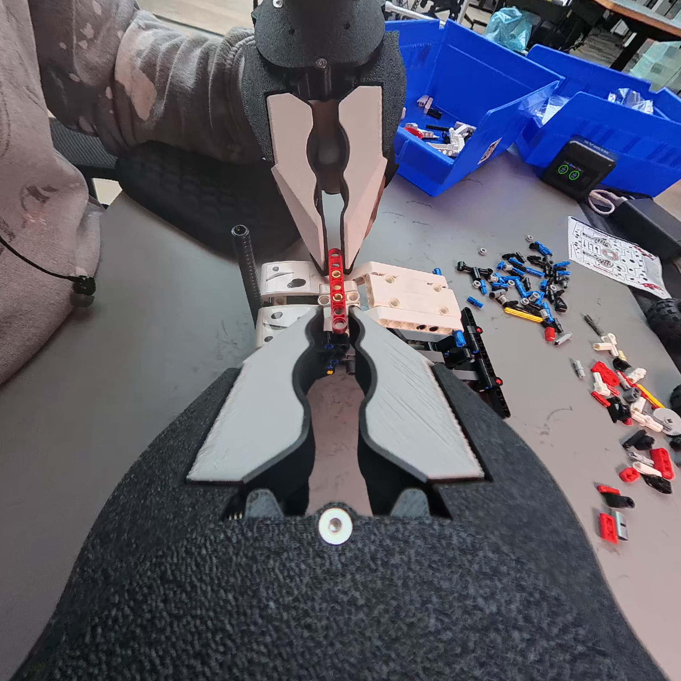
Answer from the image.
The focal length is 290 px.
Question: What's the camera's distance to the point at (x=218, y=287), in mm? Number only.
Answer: 240

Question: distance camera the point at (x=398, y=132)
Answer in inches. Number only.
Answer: 13.5

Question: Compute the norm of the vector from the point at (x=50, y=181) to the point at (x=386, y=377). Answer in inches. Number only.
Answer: 10.8

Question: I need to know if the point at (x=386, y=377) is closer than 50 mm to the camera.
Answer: Nope

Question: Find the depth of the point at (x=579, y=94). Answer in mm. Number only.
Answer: 401

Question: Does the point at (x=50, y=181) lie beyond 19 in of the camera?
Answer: Nope

